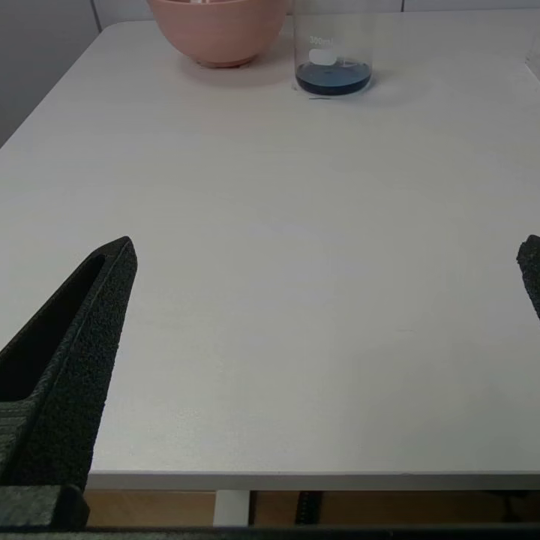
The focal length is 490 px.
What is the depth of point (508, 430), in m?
0.219
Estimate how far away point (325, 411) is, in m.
0.229
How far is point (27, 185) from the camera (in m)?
0.373
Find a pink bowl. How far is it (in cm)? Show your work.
Position in the image: (225, 31)
Opposite edges: (163, 33), (278, 33)
Size in pixels = 278 − 163 = 115 px
True size ≈ 11.5 cm
Distance from the camera = focal length × true size / size in pixels = 490 × 11.5 / 115 = 49.0 cm
